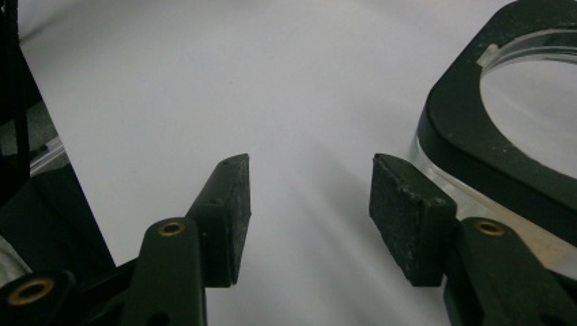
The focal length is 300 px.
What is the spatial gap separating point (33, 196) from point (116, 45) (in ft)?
0.502

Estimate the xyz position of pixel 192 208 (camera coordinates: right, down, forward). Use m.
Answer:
(-0.023, 0.011, 0.073)

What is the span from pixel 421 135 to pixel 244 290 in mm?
116

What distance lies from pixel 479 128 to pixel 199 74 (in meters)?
0.209

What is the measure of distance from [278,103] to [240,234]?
137 mm

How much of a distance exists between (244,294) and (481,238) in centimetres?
12.1

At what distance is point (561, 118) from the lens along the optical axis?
0.160m

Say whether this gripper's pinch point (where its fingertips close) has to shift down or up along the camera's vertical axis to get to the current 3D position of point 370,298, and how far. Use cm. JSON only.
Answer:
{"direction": "down", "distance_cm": 5.6}

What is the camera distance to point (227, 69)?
23.4cm

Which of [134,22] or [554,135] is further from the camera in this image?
[134,22]

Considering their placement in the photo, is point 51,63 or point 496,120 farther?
point 51,63

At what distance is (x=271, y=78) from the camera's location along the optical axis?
220 mm

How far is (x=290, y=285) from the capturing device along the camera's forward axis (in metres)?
0.150

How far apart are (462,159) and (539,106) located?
4.97 inches

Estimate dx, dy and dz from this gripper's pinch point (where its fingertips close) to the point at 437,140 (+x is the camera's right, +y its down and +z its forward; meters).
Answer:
(0.036, -0.015, -0.024)

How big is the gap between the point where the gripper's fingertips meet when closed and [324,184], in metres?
0.061

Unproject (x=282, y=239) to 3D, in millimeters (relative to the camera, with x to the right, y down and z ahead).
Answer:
(-3, 42, 162)

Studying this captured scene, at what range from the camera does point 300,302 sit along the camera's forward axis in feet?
0.478

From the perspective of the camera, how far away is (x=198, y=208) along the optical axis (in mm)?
72

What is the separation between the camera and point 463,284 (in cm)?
6.3

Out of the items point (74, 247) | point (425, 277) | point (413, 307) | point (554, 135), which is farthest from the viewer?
point (74, 247)

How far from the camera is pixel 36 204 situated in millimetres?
234

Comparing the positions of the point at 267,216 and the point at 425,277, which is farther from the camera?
the point at 267,216

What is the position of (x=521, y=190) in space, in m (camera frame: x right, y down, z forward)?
(0.062, 0.007, 0.078)

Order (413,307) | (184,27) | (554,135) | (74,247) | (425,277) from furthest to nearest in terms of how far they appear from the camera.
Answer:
(184,27), (74,247), (554,135), (413,307), (425,277)

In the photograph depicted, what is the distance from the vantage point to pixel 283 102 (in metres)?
0.207

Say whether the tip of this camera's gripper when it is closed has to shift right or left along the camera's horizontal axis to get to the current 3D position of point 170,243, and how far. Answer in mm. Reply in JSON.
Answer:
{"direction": "left", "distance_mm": 34}
